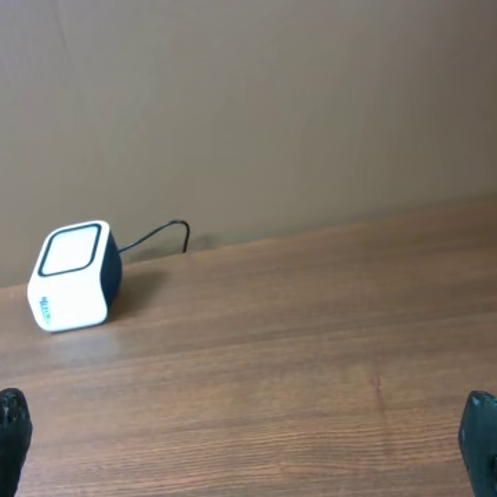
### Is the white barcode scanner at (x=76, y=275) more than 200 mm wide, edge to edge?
No

